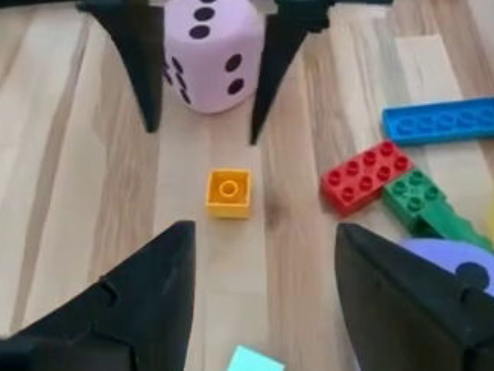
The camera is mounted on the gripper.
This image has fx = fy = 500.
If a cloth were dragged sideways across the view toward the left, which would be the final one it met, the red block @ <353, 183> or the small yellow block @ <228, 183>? the small yellow block
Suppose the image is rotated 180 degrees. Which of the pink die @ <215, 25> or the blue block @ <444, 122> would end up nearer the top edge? the blue block
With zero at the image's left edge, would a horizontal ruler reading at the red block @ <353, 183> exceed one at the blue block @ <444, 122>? no
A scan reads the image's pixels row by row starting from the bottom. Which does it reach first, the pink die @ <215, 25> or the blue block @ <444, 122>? the blue block
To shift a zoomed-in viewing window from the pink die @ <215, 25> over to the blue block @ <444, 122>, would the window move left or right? right
